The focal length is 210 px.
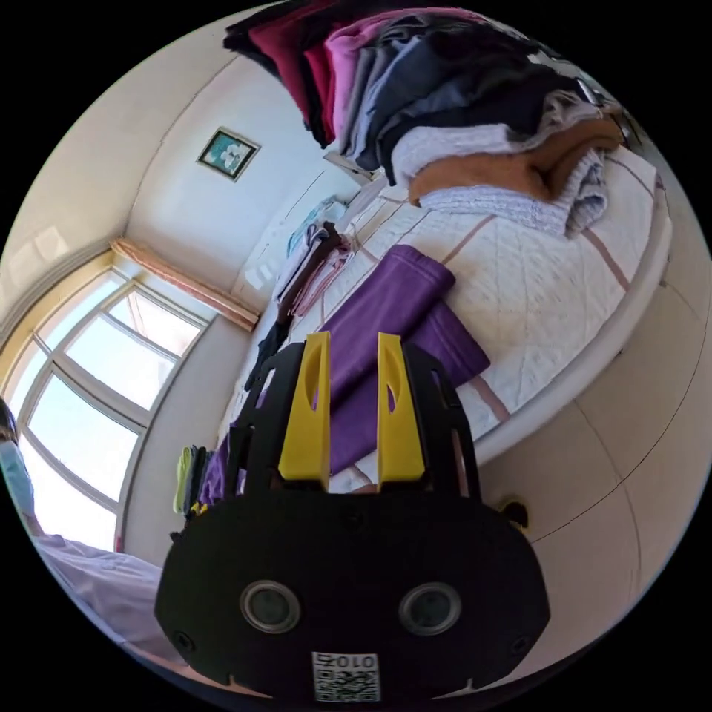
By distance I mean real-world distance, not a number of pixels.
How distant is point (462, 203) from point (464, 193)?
0.068ft

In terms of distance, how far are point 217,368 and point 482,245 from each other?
2.02 m

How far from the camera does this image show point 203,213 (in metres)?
1.52

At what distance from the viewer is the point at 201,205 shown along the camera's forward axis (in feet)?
4.78

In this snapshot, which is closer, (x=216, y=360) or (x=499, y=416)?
(x=499, y=416)

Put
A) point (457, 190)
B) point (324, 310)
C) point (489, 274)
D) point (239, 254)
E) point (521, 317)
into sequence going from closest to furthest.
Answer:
point (521, 317)
point (489, 274)
point (457, 190)
point (324, 310)
point (239, 254)

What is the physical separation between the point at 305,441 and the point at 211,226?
2675 mm

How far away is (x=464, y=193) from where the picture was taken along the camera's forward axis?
188mm

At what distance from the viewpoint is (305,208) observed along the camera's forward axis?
1707 millimetres

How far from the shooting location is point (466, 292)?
184mm

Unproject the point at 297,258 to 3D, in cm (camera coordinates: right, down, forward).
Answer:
(-16.2, -29.8, 53.1)

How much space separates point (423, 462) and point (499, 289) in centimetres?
17.4

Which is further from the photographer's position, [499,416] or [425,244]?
[425,244]

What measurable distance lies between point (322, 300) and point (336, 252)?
14.6cm

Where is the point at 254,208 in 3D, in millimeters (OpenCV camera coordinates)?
(-1034, -1600, 1642)

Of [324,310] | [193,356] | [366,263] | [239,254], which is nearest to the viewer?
[366,263]

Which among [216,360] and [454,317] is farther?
[216,360]

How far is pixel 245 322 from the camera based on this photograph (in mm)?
2122

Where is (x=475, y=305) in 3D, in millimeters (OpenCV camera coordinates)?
(114, -56, 174)

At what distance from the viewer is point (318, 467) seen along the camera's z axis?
62 mm

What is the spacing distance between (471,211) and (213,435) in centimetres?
177.2

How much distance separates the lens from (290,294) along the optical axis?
0.59 m

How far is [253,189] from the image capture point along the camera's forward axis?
4.926 ft
